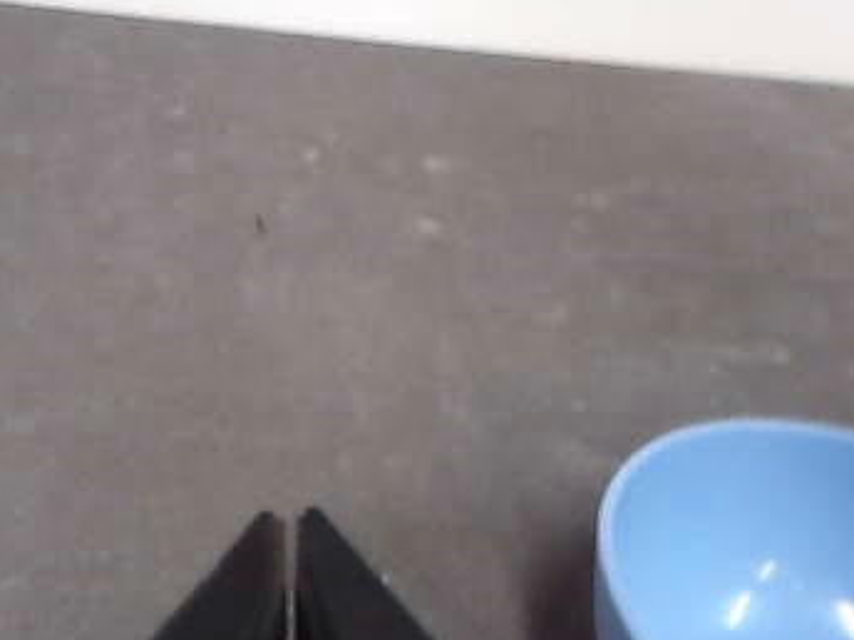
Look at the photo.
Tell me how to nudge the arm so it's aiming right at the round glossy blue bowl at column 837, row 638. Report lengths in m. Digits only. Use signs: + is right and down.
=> (+0.141, +0.121)
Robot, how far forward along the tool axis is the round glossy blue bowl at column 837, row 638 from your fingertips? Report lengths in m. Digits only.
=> 0.138
